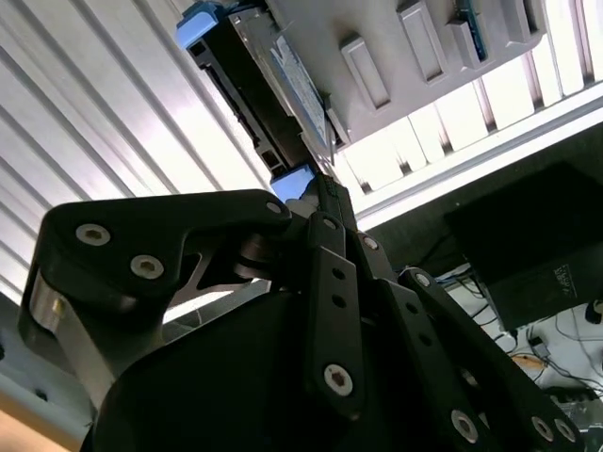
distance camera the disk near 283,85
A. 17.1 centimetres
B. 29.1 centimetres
A
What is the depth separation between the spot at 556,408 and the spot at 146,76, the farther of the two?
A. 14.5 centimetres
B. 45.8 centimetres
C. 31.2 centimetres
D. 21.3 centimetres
D
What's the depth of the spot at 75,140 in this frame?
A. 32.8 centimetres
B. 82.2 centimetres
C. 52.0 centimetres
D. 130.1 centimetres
A
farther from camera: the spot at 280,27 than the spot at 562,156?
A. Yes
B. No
B
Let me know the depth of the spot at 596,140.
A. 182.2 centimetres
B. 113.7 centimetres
B
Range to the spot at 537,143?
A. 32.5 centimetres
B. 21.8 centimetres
A
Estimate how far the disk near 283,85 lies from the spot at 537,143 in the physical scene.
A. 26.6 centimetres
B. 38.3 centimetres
A
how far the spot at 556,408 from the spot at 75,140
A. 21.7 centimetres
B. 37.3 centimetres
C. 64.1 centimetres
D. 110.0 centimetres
B
